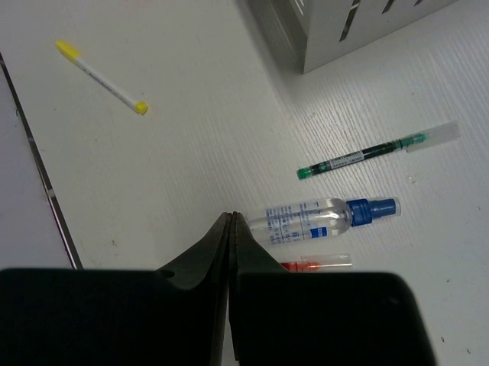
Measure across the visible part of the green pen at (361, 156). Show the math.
Physical size ~ 14.2 cm
Edge pixels: (297, 175), (458, 129)
Size in the image = sqrt((458 - 297)**2 + (175 - 129)**2) = 167 px
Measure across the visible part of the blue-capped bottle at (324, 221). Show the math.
Physical size ~ 3.6 cm
Edge pixels: (321, 199), (327, 237)
Size in the image = sqrt((327 - 321)**2 + (237 - 199)**2) = 38 px
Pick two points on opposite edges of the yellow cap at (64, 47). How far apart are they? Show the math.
Physical size ~ 2.7 cm
Edge pixels: (57, 41), (76, 57)
Size in the image = sqrt((76 - 57)**2 + (57 - 41)**2) = 25 px
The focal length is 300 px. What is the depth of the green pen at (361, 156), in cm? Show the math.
Distance = focal length * physical size / size in the image = 300 * 14.2 / 167 = 25.5 cm
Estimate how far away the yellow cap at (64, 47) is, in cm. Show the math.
Distance = focal length * physical size / size in the image = 300 * 2.7 / 25 = 32.4 cm
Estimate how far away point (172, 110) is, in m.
0.301
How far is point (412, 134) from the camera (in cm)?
26.3
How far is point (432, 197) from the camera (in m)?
0.263
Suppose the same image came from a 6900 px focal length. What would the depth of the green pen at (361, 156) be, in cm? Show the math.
Distance = focal length * physical size / size in the image = 6900 * 14.2 / 167 = 586.7 cm
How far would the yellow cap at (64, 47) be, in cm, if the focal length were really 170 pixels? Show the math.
Distance = focal length * physical size / size in the image = 170 * 2.7 / 25 = 18.4 cm
